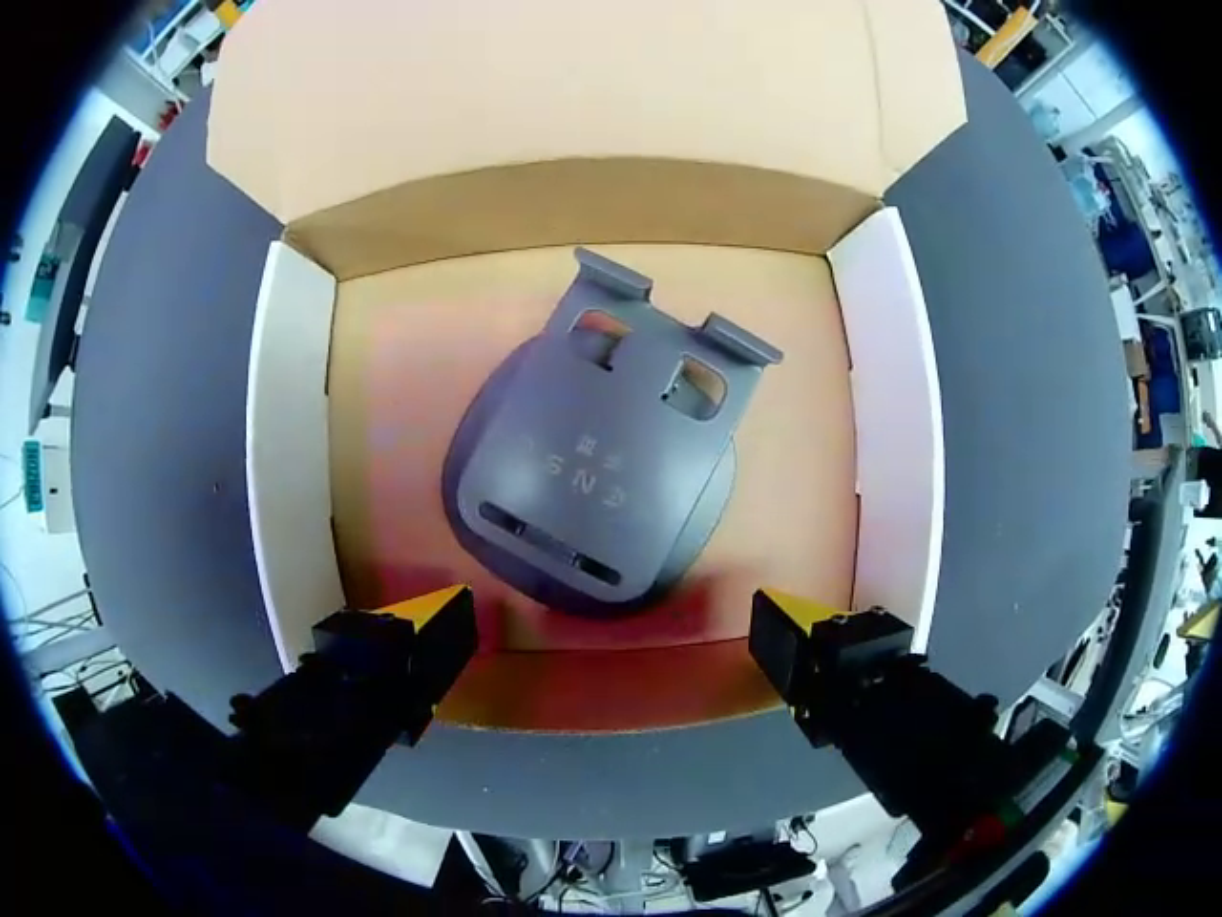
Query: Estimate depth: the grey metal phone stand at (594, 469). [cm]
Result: Depth: 10.0 cm.
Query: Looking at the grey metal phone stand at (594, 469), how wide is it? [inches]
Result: About 3.2 in.
